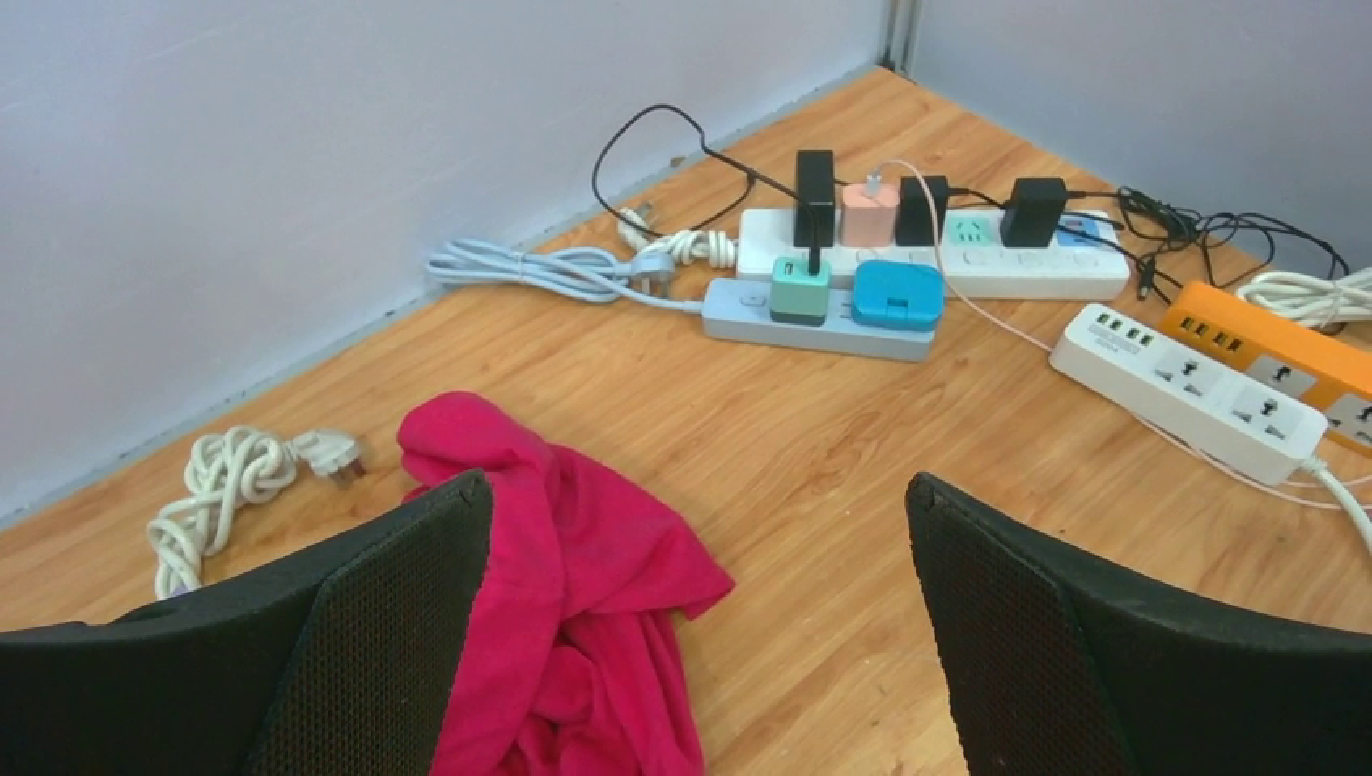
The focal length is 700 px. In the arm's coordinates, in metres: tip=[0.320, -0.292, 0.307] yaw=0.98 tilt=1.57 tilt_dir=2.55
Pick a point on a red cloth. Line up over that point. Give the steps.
Red cloth: at (568, 704)
Where the gripper would land: below the image
Error right in the image ~ -0.091 m
Error up in the image ~ 0.026 m
Image right, in the arm's axes = (cos(yaw), sin(yaw)) = (cos(0.98), sin(0.98)) = (0.557, 0.830)
Image up, in the arm's axes = (-sin(yaw), cos(yaw)) = (-0.830, 0.557)
Move = error right * image right + error up * image up = -0.091 * (0.557, 0.830) + 0.026 * (-0.830, 0.557) = (-0.072, -0.061) m
Goal = tip + move = (0.320, -0.292) + (-0.072, -0.061) = (0.248, -0.353) m
Length of the move = sqrt((-0.072)**2 + (-0.061)**2) = 0.094 m
Lined up before the move (within 0.02 m)? 0.094 >= 0.02, so no
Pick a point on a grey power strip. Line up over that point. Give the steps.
Grey power strip: at (735, 314)
Where the gripper would land: below the image
Error right in the image ~ 0.001 m
Error up in the image ~ 0.309 m
Image right, in the arm's axes = (cos(yaw), sin(yaw)) = (cos(0.98), sin(0.98)) = (0.557, 0.830)
Image up, in the arm's axes = (-sin(yaw), cos(yaw)) = (-0.830, 0.557)
Move = error right * image right + error up * image up = 0.001 * (0.557, 0.830) + 0.309 * (-0.830, 0.557) = (-0.256, 0.173) m
Goal = tip + move = (0.320, -0.292) + (-0.256, 0.173) = (0.064, -0.119) m
Length of the move = sqrt((-0.256)**2 + 0.173**2) = 0.309 m
Lined up before the move (within 0.02 m)? 0.309 >= 0.02, so no
